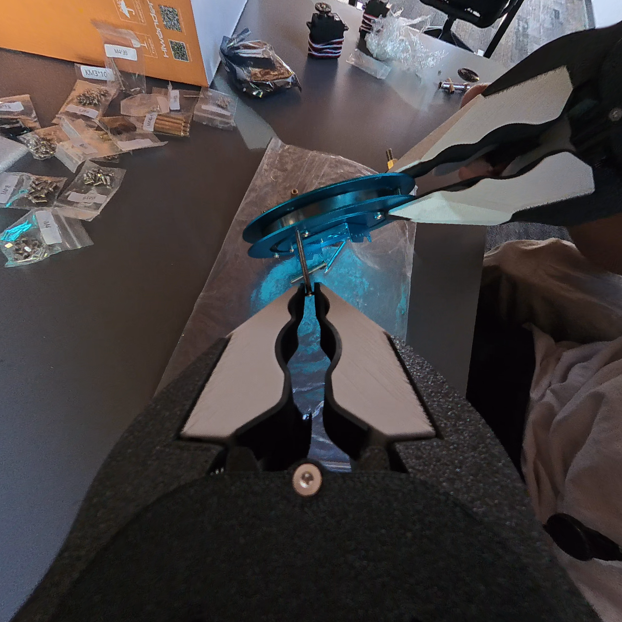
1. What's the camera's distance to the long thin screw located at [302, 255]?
6 inches
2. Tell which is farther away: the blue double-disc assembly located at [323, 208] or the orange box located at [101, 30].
the orange box
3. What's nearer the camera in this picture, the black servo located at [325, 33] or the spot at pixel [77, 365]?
the spot at pixel [77, 365]
